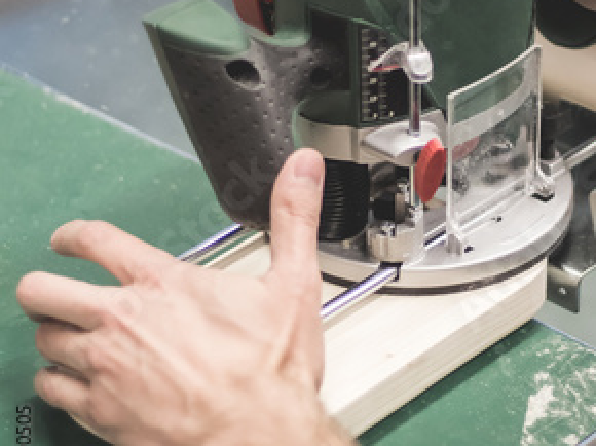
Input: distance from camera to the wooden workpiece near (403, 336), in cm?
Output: 96.9 centimetres from the camera.
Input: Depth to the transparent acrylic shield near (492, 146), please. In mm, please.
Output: Somewhere near 1008 millimetres.
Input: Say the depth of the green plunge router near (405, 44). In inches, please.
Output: I'd estimate 36.7 inches.
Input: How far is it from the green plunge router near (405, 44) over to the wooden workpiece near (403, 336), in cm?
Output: Somewhere around 13.4 centimetres.
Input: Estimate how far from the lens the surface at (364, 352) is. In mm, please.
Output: Roughly 960 millimetres from the viewpoint.
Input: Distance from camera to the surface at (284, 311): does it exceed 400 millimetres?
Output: Yes.
